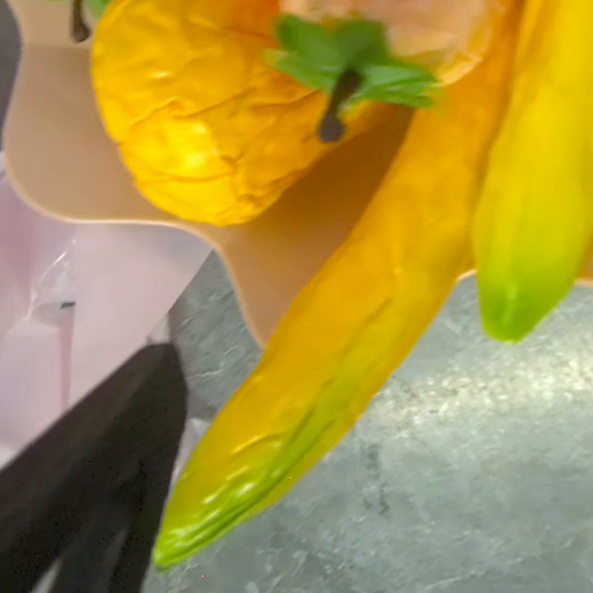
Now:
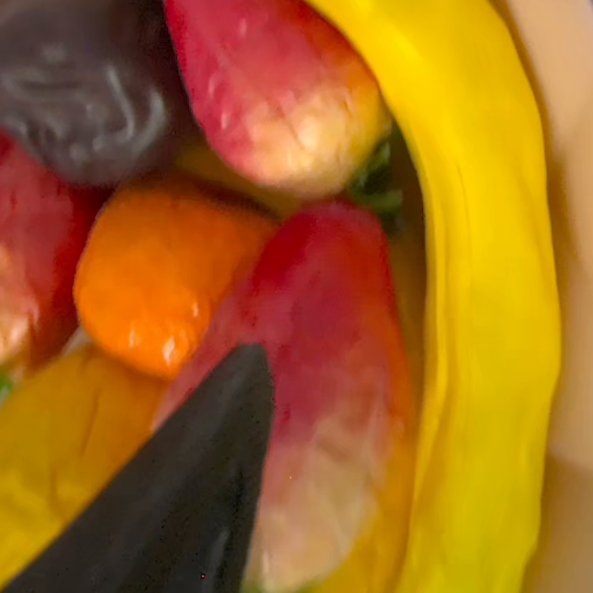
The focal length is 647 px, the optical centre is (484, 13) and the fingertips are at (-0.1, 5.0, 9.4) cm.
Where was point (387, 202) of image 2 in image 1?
out of view
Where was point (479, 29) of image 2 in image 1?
out of view
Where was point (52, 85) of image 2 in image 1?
out of view
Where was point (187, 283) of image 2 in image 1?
out of view
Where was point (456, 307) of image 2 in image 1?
out of view
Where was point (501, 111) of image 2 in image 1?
out of view
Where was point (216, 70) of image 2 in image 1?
out of view
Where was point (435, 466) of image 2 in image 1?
[544, 12]
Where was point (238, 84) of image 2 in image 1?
out of view
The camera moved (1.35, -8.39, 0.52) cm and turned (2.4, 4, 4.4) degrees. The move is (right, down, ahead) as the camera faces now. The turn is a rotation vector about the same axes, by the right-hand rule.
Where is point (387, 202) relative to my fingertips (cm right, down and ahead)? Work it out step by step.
Match in image 1: out of view, so can't triangulate
Estimated depth ~ 15.8 cm
Right of the camera ~ -2.4 cm
Down from the camera ~ 4.3 cm
Offset = (right, down, depth) - fingertips = (-2.4, 4.3, 15.8) - (-0.1, 5.0, 9.4) = (-2.3, -0.7, 6.4) cm
Is that point where the fingertips would close? no
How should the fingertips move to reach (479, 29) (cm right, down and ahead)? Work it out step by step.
Match in image 1: out of view, so can't triangulate
Estimated depth ~ 14.1 cm
Right of the camera = (x - centre x) * depth / focal length = (479 - 484) * 14.1 / 647 = -0.1 cm
Down from the camera = (y - centre y) * depth / focal length = (29 - 13) * 14.1 / 647 = 0.3 cm
Offset = (right, down, depth) - fingertips = (-0.1, 0.3, 14.1) - (-0.1, 5.0, 9.4) = (0.0, -4.7, 4.7) cm
Is that point where the fingertips would close? no
